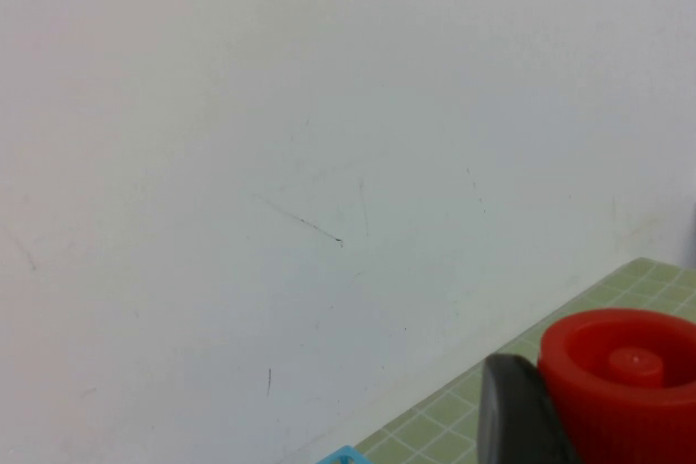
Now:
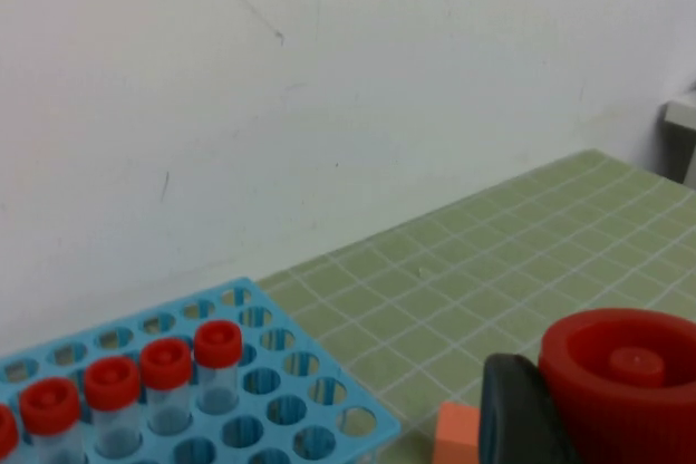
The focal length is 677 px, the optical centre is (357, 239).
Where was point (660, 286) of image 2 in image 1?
out of view
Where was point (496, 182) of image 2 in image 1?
[554, 308]
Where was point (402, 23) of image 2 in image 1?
[436, 204]
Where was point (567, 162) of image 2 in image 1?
[618, 274]
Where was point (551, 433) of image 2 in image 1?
on the gripper
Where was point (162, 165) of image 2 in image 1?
[264, 365]
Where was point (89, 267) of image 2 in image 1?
[219, 461]
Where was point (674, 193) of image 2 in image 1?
out of view
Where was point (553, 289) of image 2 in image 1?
hidden
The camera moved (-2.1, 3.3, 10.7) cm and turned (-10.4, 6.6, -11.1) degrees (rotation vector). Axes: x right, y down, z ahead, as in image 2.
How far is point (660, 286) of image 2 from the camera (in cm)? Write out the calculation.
Match in image 1: out of view, so can't triangulate
Estimated depth ≈ 66.3 cm
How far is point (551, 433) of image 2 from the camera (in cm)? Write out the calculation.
Match in image 1: it moves with the camera, so can't triangulate
Estimated depth ≈ 8.6 cm
